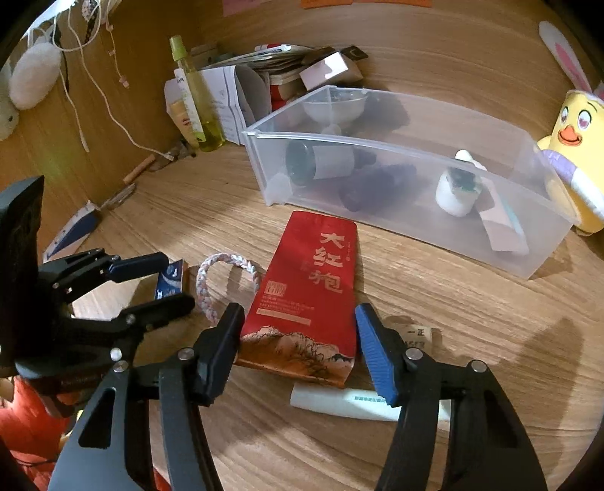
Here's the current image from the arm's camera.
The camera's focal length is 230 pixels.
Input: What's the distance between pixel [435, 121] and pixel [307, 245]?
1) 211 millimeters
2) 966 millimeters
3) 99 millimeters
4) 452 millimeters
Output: 1
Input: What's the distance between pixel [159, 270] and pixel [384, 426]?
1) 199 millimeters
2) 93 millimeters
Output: 1
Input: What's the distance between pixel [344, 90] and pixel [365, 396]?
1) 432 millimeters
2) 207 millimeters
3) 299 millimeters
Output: 3
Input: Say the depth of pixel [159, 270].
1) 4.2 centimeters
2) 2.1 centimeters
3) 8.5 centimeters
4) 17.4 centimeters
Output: 4
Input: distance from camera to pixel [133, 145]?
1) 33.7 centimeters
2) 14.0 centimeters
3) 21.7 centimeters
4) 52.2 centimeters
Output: 1
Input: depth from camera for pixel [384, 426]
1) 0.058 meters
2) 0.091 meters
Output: 2
